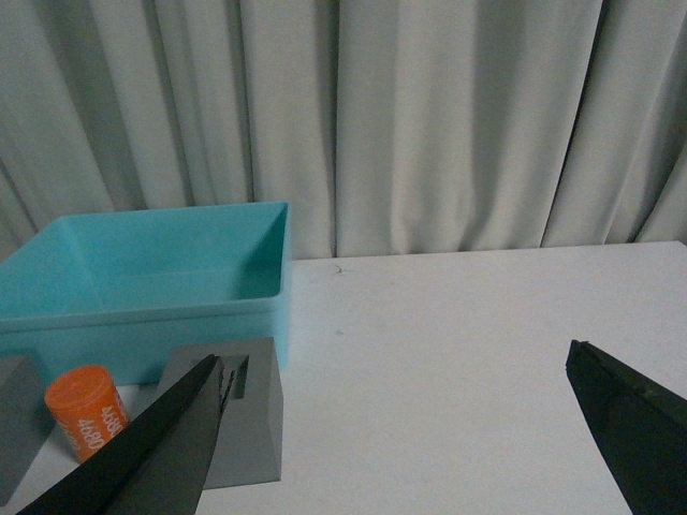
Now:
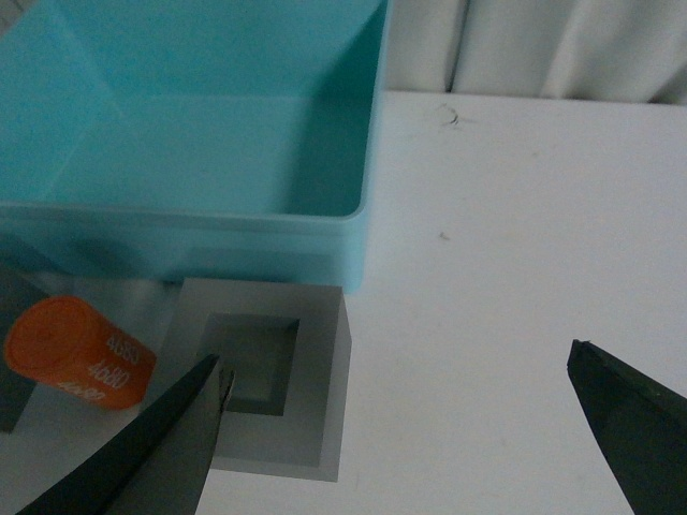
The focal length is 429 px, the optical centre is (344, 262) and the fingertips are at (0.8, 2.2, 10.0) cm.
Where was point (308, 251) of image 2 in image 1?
[249, 330]
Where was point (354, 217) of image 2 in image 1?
[278, 295]
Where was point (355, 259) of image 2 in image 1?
[280, 334]
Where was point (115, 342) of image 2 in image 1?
[118, 398]
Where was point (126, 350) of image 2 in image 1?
[122, 408]
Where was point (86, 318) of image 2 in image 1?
[104, 374]
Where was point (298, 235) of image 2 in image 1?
[244, 315]
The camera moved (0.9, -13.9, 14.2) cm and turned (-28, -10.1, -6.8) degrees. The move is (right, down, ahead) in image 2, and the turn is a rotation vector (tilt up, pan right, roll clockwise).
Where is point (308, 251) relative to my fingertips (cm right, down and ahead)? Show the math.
In image 1: (249, 330)
Lens distortion: small
With the camera's turn undone = (249, 330) rotated by (28, 10.1, 6.8) degrees = (330, 107)
Shift in y = 107 - 251 = -144 px
Pixels from centre = 107 - 262 = -155 px
Depth = (focal length * move down - pixels from centre * move ahead) / shift = (429 * (-13.9) - (-155) * 14.2) / (-144) = (-5963.1 - (-2201)) / (-144) = -3762.1 / (-144) = 26.1 cm
Right of the camera = (x - centre x) * depth / focal length = (308 - 344) * 26.1 / 429 = -2.2 cm
Down from the camera = (y - centre y) * depth / focal length = (251 - 262) * 26.1 / 429 = -0.7 cm
Offset = (right, down, depth) - fingertips = (-2.2, -0.7, 26.1) - (0.8, 2.2, 10.0) = (-3.0, -2.9, 16.1) cm
Is that point where the fingertips would close? no
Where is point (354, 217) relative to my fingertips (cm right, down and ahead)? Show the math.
In image 1: (278, 295)
Lens distortion: small
With the camera's turn undone = (278, 295) rotated by (28, 10.1, 6.8) degrees = (363, 71)
Shift in y = 71 - 217 = -146 px
Pixels from centre = 71 - 262 = -191 px
Depth = (focal length * move down - pixels from centre * move ahead) / shift = (429 * (-13.9) - (-191) * 14.2) / (-146) = (-5963.1 - (-2712.2)) / (-146) = -3250.9 / (-146) = 22.3 cm
Right of the camera = (x - centre x) * depth / focal length = (354 - 344) * 22.3 / 429 = 0.5 cm
Down from the camera = (y - centre y) * depth / focal length = (217 - 262) * 22.3 / 429 = -2.3 cm
Offset = (right, down, depth) - fingertips = (0.5, -2.3, 22.3) - (0.8, 2.2, 10.0) = (-0.3, -4.5, 12.3) cm
Is that point where the fingertips would close? no
